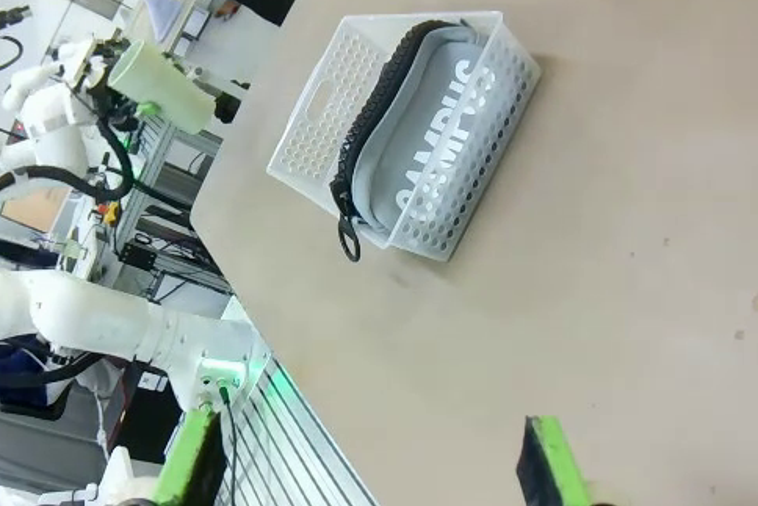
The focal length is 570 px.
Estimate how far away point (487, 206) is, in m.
0.465
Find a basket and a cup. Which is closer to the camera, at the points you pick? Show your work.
Basket: pixel (353, 82), depth ≈ 67.4 cm
Cup: pixel (158, 82), depth ≈ 81.2 cm
Depths: 67.4 < 81.2
Closer: basket
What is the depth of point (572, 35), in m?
0.439
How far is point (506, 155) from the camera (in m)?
0.465
